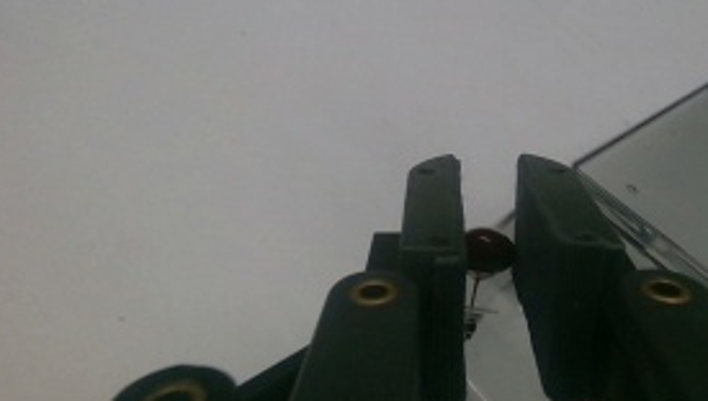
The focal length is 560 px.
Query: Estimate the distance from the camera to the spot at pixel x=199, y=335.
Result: approx. 7.2 in
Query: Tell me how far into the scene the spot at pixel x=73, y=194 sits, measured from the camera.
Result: approx. 8.6 in
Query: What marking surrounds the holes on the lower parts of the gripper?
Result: brass-coloured rings
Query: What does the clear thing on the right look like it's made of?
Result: It looks like clear plastic or glass.
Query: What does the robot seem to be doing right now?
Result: gripping a small round object
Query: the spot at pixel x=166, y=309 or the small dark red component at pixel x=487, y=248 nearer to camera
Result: the small dark red component at pixel x=487, y=248
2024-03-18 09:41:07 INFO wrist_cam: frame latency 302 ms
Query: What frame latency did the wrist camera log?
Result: The logged frame latency was 302 ms.
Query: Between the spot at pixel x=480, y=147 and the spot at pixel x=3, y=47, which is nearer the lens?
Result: the spot at pixel x=480, y=147
